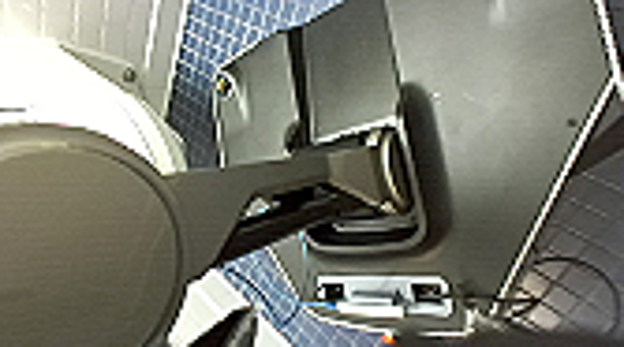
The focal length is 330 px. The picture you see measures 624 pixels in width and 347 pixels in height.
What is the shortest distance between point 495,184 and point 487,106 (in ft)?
0.326

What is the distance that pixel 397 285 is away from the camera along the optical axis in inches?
18.95

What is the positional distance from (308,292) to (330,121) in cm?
30.9

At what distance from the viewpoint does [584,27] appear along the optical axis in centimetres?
36.5

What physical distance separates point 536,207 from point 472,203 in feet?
0.222

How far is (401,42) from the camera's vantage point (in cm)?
46.9

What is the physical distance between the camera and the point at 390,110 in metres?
0.517

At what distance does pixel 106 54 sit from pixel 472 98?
3.640 ft

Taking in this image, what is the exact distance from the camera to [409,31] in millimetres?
461

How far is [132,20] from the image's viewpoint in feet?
3.469

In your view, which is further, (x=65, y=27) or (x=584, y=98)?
(x=65, y=27)

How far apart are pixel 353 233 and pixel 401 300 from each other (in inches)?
5.24

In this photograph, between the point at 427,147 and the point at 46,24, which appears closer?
the point at 427,147

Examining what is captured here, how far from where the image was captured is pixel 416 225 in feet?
1.581

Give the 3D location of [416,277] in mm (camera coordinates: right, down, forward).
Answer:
(149, 150, 466)

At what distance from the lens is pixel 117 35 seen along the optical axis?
104.5 centimetres

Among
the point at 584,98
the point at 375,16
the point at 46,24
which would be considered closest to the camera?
the point at 584,98

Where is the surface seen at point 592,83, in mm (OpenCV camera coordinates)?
(307, -98, 363)

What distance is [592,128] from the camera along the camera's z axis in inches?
14.60

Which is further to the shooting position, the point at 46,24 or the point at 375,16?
the point at 46,24

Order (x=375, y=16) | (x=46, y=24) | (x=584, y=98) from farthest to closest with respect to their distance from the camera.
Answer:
1. (x=46, y=24)
2. (x=375, y=16)
3. (x=584, y=98)

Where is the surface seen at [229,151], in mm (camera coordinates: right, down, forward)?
(-176, -48, 696)

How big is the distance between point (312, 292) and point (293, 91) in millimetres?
365
